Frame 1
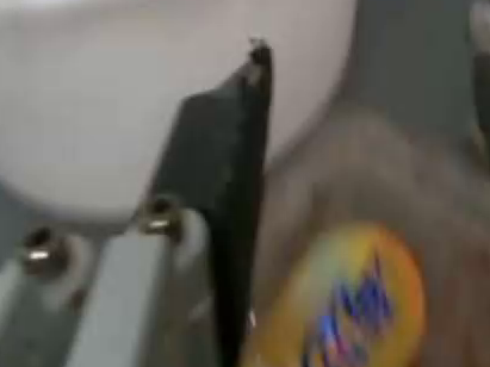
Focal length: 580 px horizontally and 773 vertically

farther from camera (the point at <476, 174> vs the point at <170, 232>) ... The point at <476, 174>
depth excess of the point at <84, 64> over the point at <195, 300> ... 4 in
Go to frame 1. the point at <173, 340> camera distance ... 3 in
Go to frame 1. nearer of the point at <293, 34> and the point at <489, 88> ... The point at <489, 88>
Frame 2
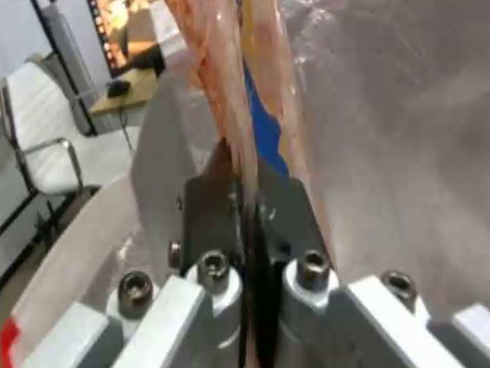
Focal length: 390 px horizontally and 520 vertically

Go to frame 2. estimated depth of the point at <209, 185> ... 5 in
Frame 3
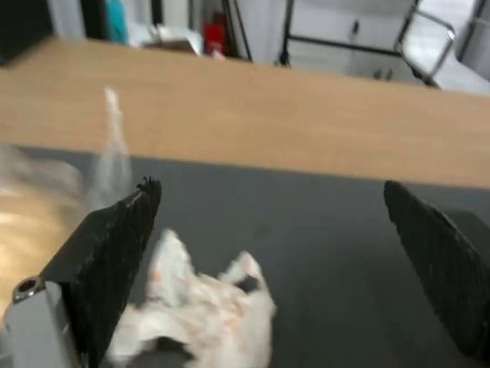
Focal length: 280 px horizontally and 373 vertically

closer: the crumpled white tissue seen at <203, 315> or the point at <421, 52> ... The crumpled white tissue seen at <203, 315>
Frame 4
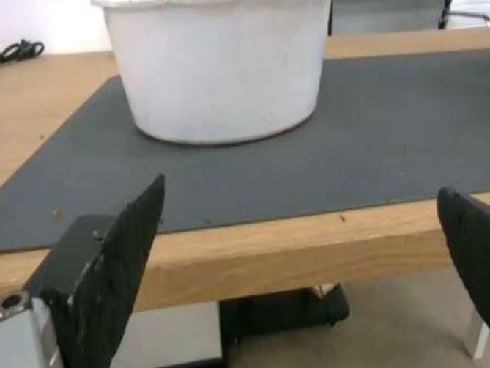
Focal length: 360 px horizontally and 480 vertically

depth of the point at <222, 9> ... 10 in
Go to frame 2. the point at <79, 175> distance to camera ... 74 in
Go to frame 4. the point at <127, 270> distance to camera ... 4 in
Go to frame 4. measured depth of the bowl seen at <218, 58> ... 11 in
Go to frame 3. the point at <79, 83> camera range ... 14 in
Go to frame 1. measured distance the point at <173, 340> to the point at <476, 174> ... 7 in
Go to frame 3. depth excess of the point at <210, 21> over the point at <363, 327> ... 93 in
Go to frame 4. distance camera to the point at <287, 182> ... 10 in
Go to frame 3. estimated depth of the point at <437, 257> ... 4 in
